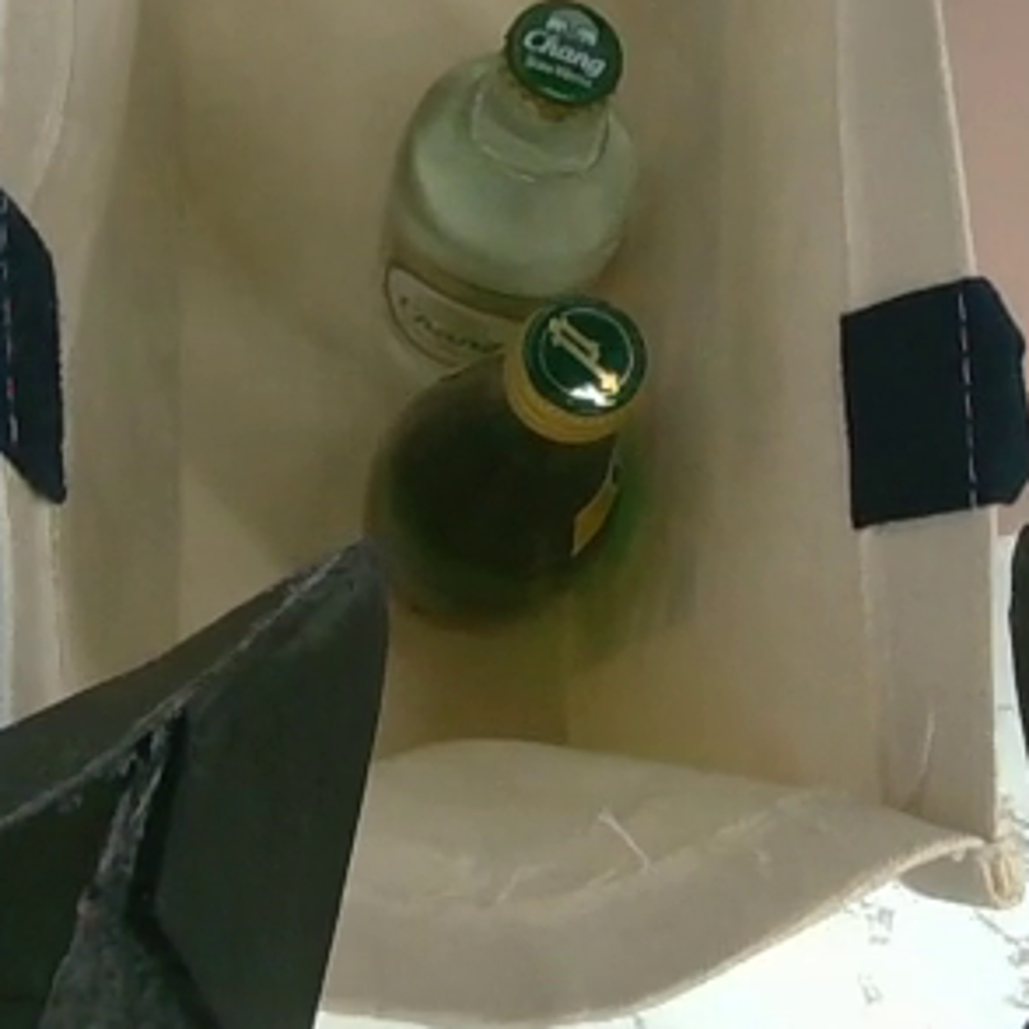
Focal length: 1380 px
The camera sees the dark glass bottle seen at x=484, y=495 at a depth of 32.2 cm.
